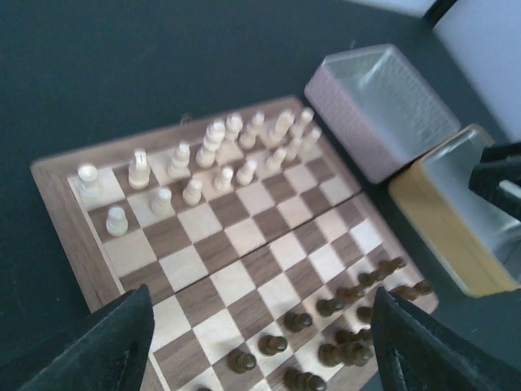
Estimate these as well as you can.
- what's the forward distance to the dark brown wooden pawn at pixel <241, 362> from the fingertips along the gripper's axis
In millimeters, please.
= 80
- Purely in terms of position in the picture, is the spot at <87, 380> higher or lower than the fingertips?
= lower
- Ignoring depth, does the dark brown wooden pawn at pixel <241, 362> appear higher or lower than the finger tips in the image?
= lower
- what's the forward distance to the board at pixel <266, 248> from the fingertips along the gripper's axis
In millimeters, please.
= 169
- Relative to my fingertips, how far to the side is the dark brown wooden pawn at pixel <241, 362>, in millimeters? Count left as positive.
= 16
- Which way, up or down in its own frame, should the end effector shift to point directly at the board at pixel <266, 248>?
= down
